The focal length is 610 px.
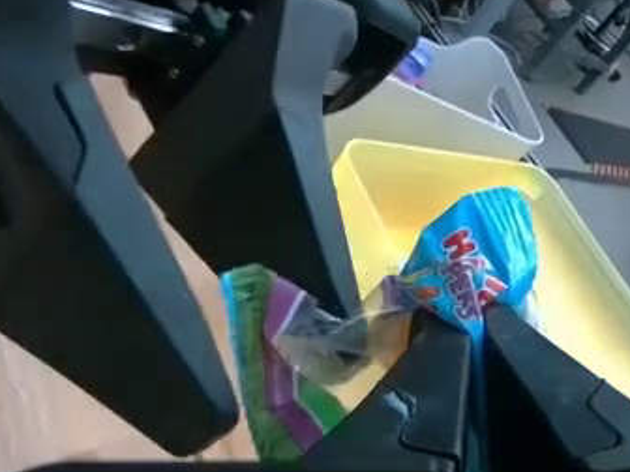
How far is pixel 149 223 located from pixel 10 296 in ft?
0.071

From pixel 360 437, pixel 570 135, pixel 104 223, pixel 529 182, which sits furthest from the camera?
pixel 570 135

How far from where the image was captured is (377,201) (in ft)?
1.208

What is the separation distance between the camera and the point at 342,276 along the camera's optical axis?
114mm

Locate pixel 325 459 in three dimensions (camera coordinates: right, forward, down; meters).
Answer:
(0.001, 0.058, 0.021)

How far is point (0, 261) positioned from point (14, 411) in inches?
6.62

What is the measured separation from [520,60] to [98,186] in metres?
3.430

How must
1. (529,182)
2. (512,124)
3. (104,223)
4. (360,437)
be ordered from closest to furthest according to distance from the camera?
(360,437), (104,223), (529,182), (512,124)

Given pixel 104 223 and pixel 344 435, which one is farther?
pixel 104 223

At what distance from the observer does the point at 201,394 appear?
0.272ft

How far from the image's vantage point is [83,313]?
3.40 inches

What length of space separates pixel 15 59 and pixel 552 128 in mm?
3175

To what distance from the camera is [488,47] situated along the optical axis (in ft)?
1.585

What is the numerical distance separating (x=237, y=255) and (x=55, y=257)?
0.047m

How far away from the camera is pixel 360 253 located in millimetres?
306

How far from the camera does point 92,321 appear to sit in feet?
0.282

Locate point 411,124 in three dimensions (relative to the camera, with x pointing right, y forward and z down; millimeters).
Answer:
(61, 380, -70)

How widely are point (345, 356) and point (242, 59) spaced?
0.065 meters

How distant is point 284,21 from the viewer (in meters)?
0.123

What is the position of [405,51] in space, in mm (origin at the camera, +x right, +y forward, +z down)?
(27, 176, -54)

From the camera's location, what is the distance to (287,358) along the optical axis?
4.30 inches

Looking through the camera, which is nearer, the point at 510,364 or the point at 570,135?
the point at 510,364

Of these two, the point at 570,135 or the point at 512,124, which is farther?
the point at 570,135
